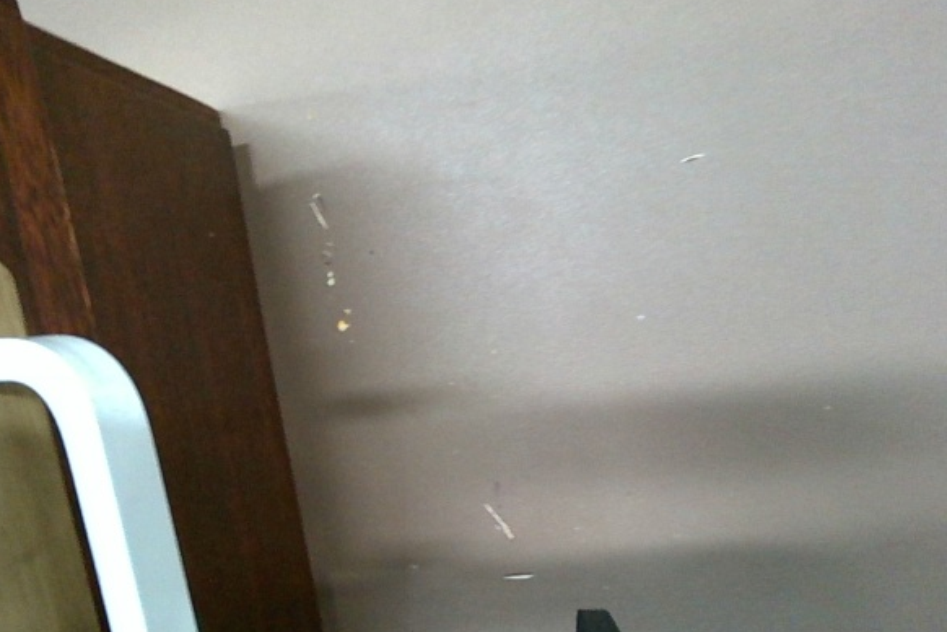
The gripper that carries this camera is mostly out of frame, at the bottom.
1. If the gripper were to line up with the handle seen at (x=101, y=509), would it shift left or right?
left
